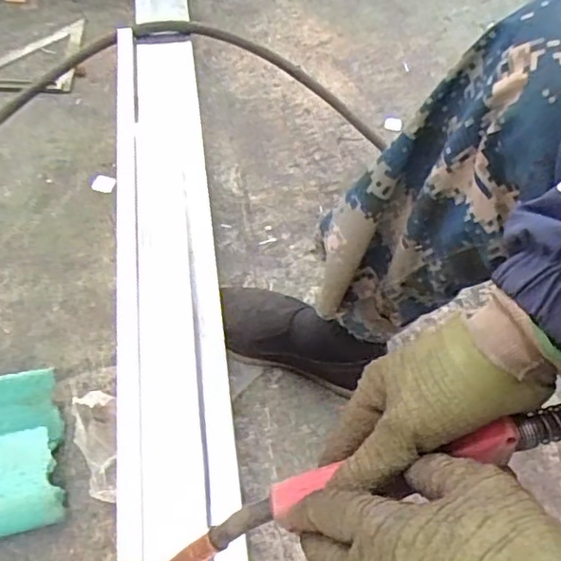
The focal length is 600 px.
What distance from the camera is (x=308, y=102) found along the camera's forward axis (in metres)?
1.038

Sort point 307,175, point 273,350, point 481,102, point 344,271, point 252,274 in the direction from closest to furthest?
point 481,102 < point 344,271 < point 273,350 < point 252,274 < point 307,175

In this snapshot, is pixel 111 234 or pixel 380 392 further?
pixel 111 234

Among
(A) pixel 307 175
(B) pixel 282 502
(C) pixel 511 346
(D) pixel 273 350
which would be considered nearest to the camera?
(C) pixel 511 346

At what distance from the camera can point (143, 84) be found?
85.6 cm

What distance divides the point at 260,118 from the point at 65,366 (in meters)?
0.527

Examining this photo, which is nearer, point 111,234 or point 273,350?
point 273,350

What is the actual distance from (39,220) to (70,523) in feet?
1.391

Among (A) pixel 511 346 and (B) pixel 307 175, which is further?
(B) pixel 307 175

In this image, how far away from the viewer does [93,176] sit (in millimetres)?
907

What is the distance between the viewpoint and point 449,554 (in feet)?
0.782

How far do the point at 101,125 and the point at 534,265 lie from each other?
32.42 inches

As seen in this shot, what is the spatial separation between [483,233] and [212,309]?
39.2 centimetres

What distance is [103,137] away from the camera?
969mm

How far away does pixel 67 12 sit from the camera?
1126 millimetres

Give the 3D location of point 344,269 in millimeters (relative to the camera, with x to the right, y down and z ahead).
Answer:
(57, -10, 543)

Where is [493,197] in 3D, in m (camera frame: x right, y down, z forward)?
(0.151, -0.058, 0.429)

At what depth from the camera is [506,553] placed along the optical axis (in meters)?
0.230

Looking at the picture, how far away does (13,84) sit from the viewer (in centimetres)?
100.1

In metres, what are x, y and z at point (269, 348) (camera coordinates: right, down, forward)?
(-0.013, 0.082, 0.716)

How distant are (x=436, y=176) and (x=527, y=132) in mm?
85

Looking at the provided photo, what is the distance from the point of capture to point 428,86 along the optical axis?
1.118 meters

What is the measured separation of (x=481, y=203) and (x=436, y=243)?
0.068 m
